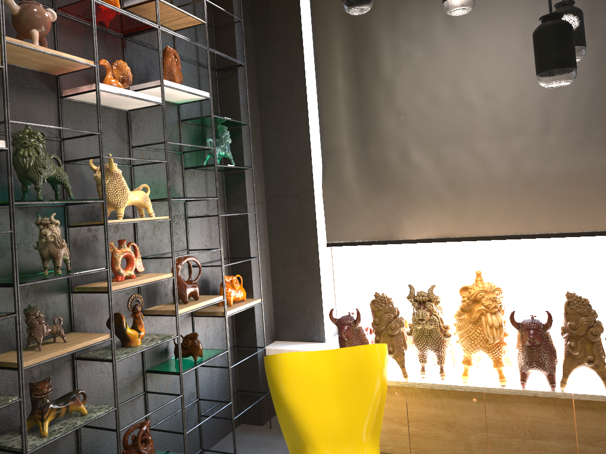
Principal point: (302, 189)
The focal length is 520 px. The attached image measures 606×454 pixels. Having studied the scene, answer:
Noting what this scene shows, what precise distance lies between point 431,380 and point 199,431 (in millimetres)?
1602

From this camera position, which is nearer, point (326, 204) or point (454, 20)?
point (454, 20)

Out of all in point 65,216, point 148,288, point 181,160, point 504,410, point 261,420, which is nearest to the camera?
point 65,216

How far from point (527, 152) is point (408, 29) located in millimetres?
1209

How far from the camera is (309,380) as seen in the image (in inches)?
104

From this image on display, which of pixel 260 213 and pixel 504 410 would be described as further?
pixel 260 213

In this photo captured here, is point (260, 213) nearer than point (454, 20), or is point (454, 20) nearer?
point (454, 20)

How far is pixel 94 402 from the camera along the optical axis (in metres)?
2.76

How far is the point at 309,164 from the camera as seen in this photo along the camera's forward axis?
4108mm

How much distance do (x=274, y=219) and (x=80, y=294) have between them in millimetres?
1791

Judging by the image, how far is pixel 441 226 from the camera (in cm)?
369

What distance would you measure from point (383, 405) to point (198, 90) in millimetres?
2178

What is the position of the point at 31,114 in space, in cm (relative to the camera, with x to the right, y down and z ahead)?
(-133, -36, 255)

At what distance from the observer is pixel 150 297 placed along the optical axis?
126 inches

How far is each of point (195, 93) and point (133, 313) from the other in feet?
4.63

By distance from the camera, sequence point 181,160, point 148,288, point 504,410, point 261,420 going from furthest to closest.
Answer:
point 261,420
point 181,160
point 148,288
point 504,410

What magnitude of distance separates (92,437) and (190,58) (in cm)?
250

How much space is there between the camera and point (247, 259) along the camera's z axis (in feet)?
12.4

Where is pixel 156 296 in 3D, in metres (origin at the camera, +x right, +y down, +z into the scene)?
(-0.91, 0.67, 3.26)

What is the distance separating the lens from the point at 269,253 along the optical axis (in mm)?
4252

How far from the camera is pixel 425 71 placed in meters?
3.74

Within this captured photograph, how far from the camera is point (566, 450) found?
2816 mm

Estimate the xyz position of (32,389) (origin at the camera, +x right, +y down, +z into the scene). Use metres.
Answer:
(-1.16, 0.86, 2.24)
